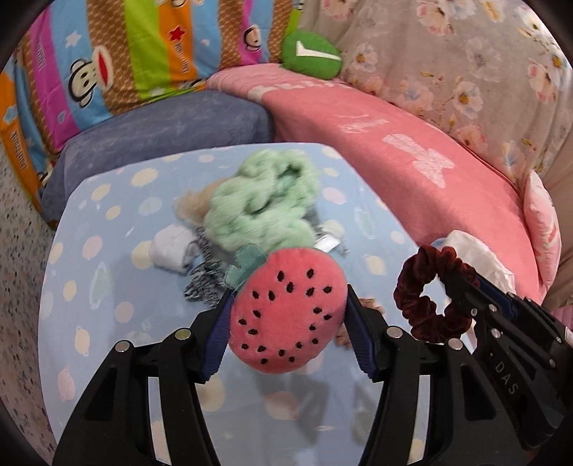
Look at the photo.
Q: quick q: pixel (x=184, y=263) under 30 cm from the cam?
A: Yes.
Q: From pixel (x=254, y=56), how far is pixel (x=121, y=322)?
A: 119.3 cm.
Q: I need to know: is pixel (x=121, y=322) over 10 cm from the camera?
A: Yes.
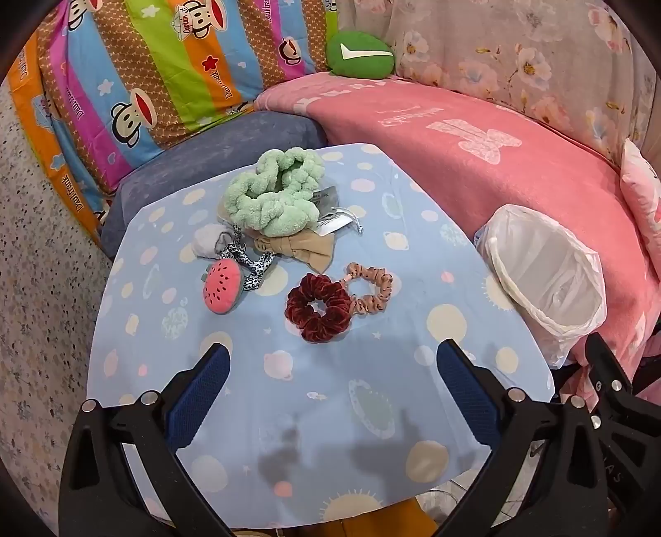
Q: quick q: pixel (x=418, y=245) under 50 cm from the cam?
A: Yes.
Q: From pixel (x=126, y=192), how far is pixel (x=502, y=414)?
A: 99.8 cm.
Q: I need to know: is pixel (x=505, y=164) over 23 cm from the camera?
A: Yes.
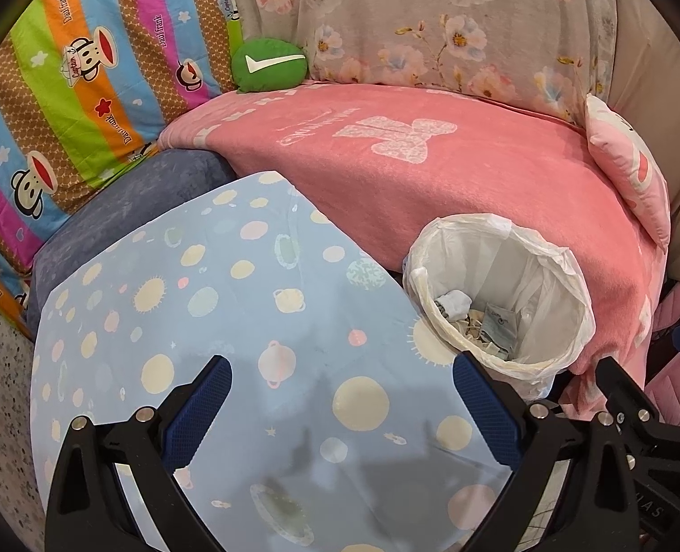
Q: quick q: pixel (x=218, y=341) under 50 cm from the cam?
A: Yes.
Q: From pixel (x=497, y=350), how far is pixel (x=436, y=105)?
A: 69.6 cm.
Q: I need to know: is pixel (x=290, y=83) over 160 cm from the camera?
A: No.
